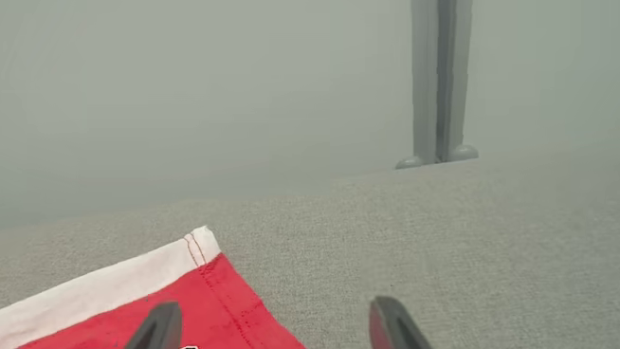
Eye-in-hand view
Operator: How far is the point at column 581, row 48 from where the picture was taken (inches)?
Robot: 25.1 inches
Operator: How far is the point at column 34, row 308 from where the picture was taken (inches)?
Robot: 9.7 inches
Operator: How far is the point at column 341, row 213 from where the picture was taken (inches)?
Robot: 12.9 inches
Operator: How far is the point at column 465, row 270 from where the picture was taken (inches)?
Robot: 10.0 inches
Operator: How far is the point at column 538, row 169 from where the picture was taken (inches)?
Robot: 14.0 inches
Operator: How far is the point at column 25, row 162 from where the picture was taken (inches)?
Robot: 26.1 inches
